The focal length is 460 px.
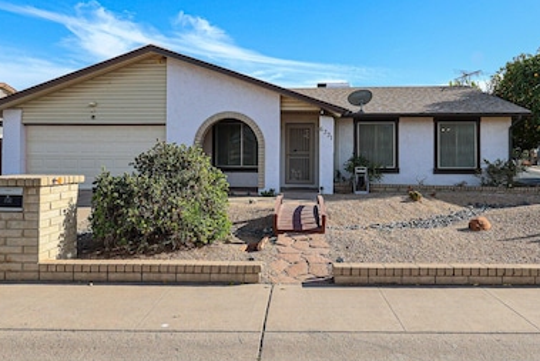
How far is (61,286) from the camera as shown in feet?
19.5

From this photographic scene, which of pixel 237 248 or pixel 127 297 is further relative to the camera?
pixel 237 248

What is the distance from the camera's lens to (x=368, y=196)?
43.6 ft

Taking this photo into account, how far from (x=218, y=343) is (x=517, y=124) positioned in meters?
15.0

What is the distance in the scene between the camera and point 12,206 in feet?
20.0

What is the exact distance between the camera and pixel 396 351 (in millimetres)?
4048

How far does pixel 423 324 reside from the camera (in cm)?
462

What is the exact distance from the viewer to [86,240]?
7749 mm

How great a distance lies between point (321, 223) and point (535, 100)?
10.8 m

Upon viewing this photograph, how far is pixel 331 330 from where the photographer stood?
4.51 m

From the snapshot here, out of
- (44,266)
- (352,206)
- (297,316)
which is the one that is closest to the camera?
(297,316)

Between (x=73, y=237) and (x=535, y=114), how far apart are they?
14352 mm

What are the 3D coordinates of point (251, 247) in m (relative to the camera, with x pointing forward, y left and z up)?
(7.24, 0.28, -1.03)

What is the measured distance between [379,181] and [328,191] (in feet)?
7.19

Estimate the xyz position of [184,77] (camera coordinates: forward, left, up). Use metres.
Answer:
(14.21, 2.61, 3.18)

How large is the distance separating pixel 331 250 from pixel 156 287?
2.74 metres

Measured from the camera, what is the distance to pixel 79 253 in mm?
7147

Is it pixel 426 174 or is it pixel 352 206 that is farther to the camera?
pixel 426 174

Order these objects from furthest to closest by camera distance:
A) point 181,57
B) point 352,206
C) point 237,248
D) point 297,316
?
point 181,57
point 352,206
point 237,248
point 297,316

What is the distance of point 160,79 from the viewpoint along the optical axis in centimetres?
1440

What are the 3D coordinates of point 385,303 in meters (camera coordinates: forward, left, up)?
(5.26, -1.33, -1.39)

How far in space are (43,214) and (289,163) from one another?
34.3ft

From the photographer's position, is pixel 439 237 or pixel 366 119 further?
pixel 366 119
